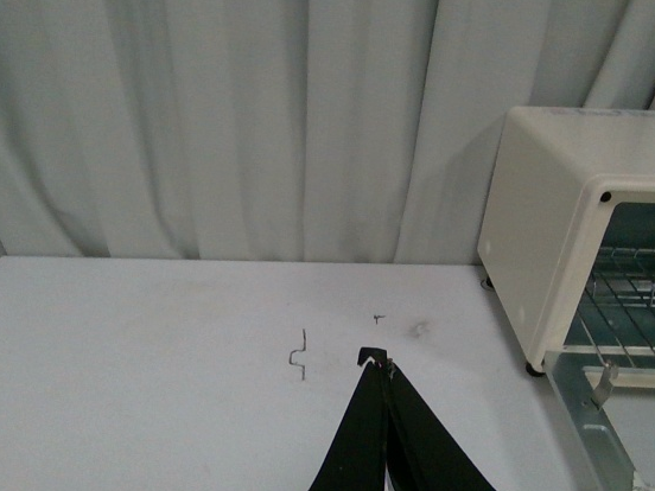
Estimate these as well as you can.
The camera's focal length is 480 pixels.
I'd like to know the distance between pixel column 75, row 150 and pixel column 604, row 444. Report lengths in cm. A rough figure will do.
57 cm

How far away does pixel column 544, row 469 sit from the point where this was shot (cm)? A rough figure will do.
35 cm

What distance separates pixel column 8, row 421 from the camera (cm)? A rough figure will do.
39 cm

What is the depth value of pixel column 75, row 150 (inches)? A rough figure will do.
21 in

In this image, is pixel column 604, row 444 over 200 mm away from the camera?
yep

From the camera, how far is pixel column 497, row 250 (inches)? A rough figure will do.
19 in

